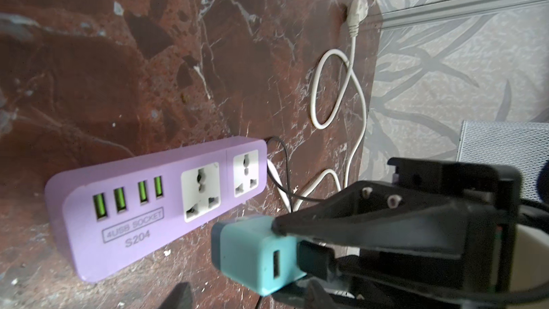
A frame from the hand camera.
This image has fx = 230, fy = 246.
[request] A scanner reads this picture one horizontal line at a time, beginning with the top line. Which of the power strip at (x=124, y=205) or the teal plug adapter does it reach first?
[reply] The power strip.
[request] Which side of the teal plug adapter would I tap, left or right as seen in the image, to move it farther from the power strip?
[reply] Left.
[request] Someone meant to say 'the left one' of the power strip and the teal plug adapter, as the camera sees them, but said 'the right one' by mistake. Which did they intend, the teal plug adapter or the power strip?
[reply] The power strip.
